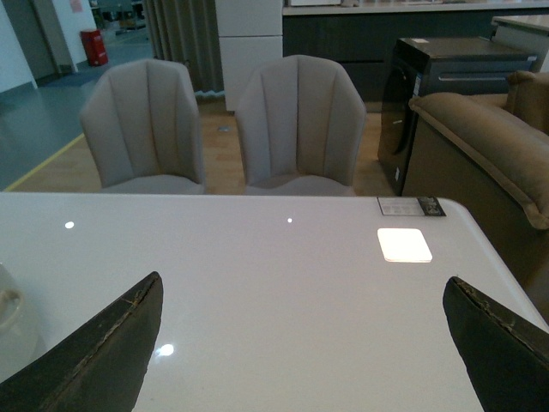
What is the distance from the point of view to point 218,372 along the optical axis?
0.444 m

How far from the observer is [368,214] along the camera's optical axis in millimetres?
764

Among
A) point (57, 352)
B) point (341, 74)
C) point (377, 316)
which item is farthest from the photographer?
point (341, 74)

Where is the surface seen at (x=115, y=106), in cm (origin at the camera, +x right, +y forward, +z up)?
(-57.0, 121.4, 37.3)

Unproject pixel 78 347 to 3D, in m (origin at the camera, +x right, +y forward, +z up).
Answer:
(-0.040, 0.069, -0.028)

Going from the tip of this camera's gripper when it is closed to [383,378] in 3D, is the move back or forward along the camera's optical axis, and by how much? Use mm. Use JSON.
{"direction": "forward", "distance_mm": 339}

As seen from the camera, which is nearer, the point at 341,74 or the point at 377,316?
the point at 377,316

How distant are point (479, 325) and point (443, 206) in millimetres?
787

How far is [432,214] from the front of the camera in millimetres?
762

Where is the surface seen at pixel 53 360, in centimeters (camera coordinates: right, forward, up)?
(-4.3, 6.6, -2.9)

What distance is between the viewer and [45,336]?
48.8cm

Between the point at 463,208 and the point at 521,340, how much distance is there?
0.809m

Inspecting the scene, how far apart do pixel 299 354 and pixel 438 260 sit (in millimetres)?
333

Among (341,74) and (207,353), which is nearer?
(207,353)

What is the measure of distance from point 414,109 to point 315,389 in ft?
5.118

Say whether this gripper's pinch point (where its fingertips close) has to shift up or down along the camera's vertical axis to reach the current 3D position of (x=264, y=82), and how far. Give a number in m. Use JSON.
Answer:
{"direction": "up", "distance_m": 0.450}

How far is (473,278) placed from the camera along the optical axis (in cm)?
59.6

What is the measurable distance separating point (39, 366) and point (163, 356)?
44.6 centimetres

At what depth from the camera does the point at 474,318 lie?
86 mm

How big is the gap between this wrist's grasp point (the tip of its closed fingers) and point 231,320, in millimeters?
448

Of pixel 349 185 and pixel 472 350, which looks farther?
pixel 349 185

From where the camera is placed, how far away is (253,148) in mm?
1213

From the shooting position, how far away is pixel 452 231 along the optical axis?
0.710 m

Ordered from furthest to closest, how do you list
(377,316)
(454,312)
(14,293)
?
(377,316), (14,293), (454,312)

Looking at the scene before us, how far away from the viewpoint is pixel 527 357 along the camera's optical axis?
71 mm

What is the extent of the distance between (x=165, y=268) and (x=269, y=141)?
0.730 metres

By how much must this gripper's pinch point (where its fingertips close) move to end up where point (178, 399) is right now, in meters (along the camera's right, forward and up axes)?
(-0.125, 0.312, -0.208)
